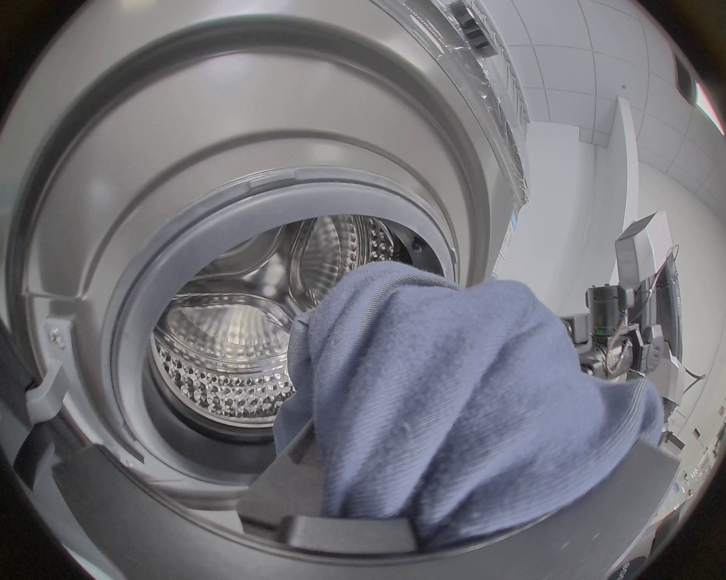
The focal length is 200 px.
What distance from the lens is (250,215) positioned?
0.068 m

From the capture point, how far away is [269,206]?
2.79 inches

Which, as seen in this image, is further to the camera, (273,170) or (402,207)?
(402,207)

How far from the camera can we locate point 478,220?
0.190m

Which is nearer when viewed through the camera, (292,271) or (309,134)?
(309,134)

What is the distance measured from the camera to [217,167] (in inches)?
2.26

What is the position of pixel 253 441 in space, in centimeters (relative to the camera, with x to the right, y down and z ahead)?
(-14.0, 19.5, 19.1)

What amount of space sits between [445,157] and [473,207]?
0.240ft

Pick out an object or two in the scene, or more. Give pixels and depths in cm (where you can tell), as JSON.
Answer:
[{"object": "garment", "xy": [454, 393]}, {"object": "drum", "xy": [227, 339], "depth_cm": 35.6}]

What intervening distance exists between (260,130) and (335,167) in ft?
0.124

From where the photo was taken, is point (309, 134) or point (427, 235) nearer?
point (309, 134)

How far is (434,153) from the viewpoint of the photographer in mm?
121

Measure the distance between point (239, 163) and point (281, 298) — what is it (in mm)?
371

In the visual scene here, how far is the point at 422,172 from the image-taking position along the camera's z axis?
12.3 cm

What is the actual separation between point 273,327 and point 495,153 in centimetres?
49.0

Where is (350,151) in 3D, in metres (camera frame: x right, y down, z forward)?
(-0.006, -0.071, 0.089)

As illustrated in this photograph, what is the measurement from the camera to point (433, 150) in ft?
0.392

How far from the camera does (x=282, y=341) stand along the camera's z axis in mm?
445
